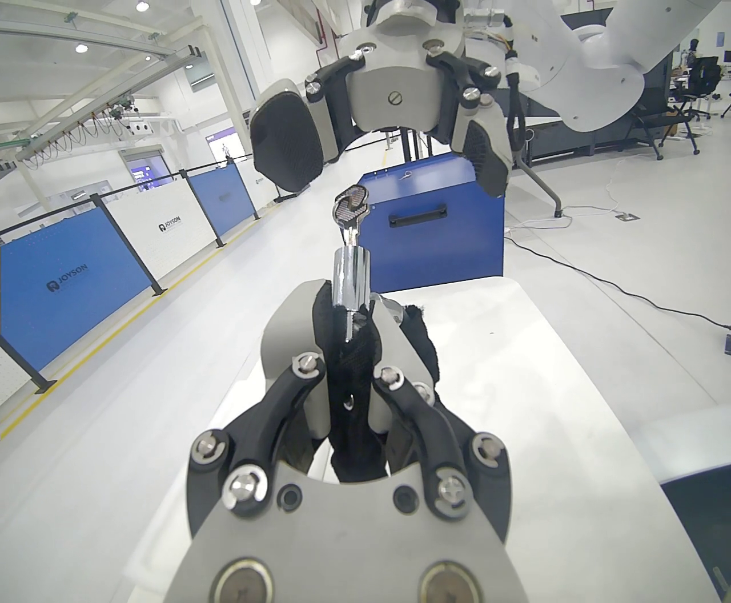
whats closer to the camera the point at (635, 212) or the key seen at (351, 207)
The key seen at (351, 207), by the look of it.
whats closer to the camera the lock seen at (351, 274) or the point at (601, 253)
The lock seen at (351, 274), by the look of it.
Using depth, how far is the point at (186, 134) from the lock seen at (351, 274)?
They're about 700.4 centimeters apart.
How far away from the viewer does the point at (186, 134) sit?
About 527.8 centimeters.
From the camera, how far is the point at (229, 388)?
The point at (229, 388) sits about 148.2 centimeters away.
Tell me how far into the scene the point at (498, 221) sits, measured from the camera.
65.8 centimeters.
